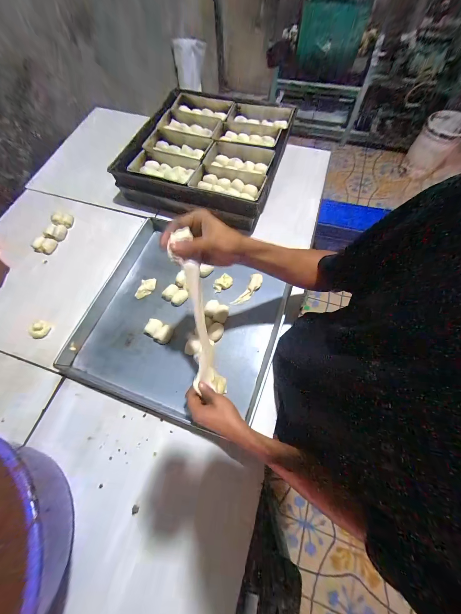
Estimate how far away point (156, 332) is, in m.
0.508
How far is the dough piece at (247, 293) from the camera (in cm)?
55.8
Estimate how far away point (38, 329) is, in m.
0.522
